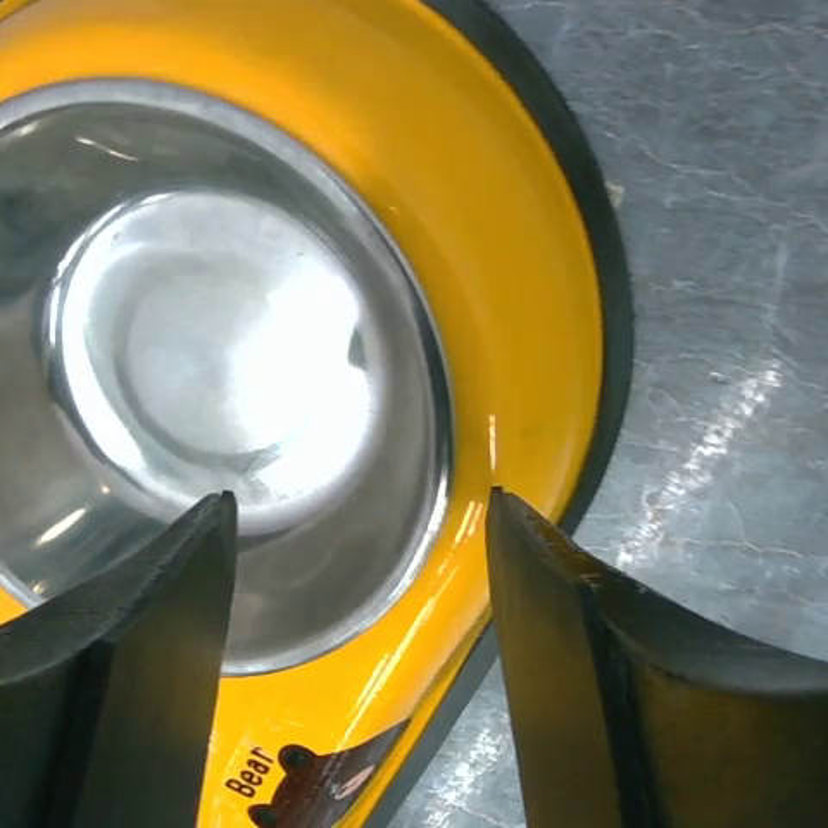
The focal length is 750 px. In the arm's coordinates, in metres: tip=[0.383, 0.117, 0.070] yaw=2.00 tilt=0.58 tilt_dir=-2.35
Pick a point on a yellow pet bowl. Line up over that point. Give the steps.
Yellow pet bowl: at (359, 501)
Spot straight below the gripper: (381, 471)
Gap right in the picture ≈ -0.006 m
Gap up in the picture ≈ -0.010 m
Picture right, in the arm's axes = (cos(yaw), sin(yaw)) = (cos(2.00), sin(2.00)) = (-0.416, 0.909)
Picture up, in the arm's axes = (-sin(yaw), cos(yaw)) = (-0.909, -0.416)
Move = gap right × picture right + gap up × picture up = -0.006 × (-0.416, 0.909) + (-0.010) × (-0.909, -0.416) = (0.012, -0.001) m
New position = tip + move = (0.383, 0.117) + (0.012, -0.001) = (0.395, 0.116) m
Distance to move = √(0.012² + (-0.001)²) = 0.012 m
Already lined up (within 0.02 m)? 0.012 < 0.02, so yes
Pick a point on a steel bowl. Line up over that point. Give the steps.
Steel bowl: at (163, 345)
Spot straight below the gripper: (381, 471)
Gap right in the picture ≈ -0.064 m
Gap up in the picture ≈ 0.018 m
Picture right, in the arm's axes = (cos(yaw), sin(yaw)) = (cos(2.00), sin(2.00)) = (-0.416, 0.909)
Picture up, in the arm's axes = (-sin(yaw), cos(yaw)) = (-0.909, -0.416)
Move = gap right × picture right + gap up × picture up = -0.064 × (-0.416, 0.909) + 0.018 × (-0.909, -0.416) = (0.010, -0.066) m
New position = tip + move = (0.383, 0.117) + (0.010, -0.066) = (0.393, 0.051) m
Distance to move = √(0.010² + (-0.066)²) = 0.067 m
Already lined up (within 0.02 m)? 0.067 ≥ 0.02, so no
